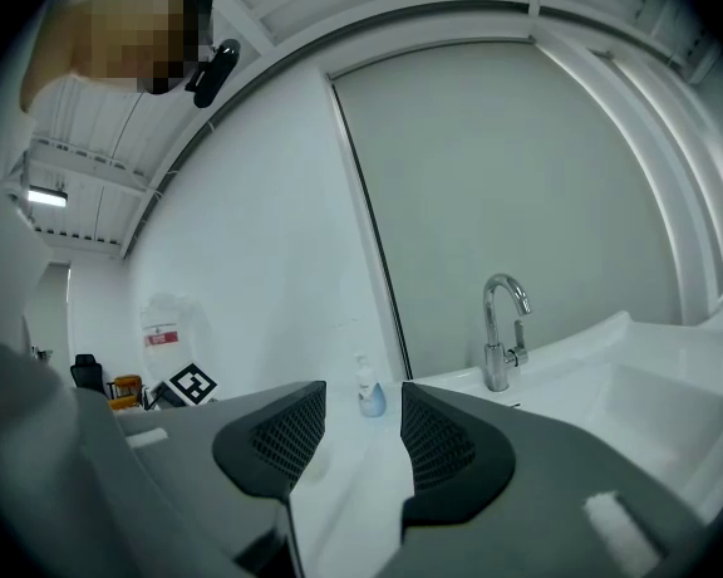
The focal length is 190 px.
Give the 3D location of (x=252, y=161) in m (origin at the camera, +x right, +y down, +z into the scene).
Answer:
(-0.536, -0.629, 0.763)

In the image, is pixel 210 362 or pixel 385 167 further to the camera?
pixel 210 362

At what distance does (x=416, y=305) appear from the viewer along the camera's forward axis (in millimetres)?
618

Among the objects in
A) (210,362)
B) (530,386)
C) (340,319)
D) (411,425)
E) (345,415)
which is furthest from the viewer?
(210,362)

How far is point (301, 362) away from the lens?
582 mm

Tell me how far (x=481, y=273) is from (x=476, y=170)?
1.292 ft

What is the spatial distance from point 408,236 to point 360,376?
0.477 m

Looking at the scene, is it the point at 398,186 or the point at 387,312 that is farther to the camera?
the point at 398,186

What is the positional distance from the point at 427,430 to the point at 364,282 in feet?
1.547

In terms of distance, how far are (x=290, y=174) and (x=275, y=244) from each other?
29.3 centimetres

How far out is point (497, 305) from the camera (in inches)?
20.96

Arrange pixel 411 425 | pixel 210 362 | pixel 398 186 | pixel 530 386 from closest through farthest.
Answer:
pixel 411 425 → pixel 530 386 → pixel 398 186 → pixel 210 362

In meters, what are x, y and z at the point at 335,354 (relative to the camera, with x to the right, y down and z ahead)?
(-0.077, 0.197, 0.545)

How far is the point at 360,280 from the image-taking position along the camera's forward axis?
1.757ft

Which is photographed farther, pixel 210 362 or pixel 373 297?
pixel 210 362

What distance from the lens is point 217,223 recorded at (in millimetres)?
809

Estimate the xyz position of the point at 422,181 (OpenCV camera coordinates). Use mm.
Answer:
(226, -403, 637)

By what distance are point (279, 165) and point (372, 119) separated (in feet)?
1.588

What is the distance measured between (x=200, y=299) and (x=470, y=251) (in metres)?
1.239

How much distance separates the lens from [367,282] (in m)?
0.529

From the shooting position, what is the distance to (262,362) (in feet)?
2.095

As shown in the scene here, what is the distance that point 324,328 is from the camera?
563mm

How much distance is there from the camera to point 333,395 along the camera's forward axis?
20.25 inches
